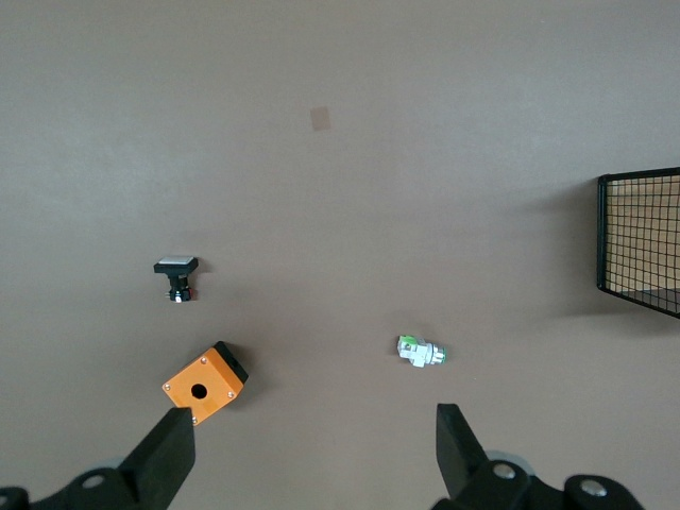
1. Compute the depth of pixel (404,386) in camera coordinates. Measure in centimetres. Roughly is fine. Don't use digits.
sixty centimetres
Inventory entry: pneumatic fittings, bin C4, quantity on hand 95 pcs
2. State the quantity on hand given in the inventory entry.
95 pcs
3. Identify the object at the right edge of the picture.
A black wire mesh basket
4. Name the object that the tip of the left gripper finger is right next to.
The orange block
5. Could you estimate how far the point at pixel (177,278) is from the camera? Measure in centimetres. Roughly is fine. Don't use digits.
fifty-six centimetres
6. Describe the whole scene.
A plain grey-beige surface is seen from above, with a few small items spread across it and a black wire basket partly in view on the right. The small items are an orange block with a dark side, a black part with a silvery top, and a white and metallic fitting with a bit of green. Two black gripper fingers reach in from the bottom edge.
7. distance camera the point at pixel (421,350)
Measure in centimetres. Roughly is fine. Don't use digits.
fifty-five centimetres
